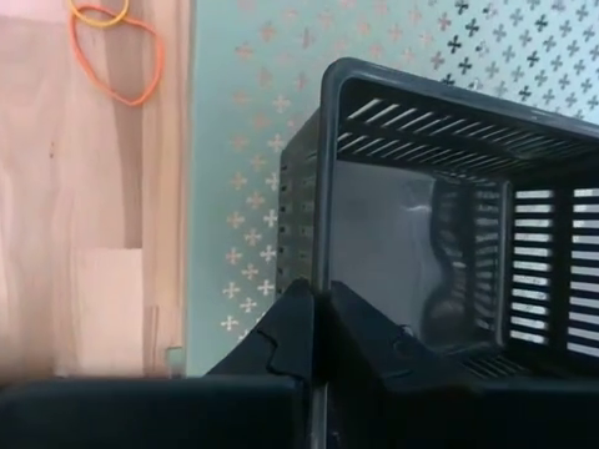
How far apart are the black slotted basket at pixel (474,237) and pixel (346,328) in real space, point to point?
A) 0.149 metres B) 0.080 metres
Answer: A
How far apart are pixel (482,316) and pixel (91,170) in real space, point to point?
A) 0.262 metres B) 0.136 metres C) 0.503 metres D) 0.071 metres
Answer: A
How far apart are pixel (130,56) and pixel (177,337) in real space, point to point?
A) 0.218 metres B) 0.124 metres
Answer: A
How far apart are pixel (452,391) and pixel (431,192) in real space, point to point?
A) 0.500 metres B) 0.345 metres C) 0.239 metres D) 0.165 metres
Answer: D
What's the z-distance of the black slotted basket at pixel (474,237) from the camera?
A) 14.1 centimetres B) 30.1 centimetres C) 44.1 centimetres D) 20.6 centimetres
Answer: D
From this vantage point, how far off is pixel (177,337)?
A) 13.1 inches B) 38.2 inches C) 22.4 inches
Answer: A
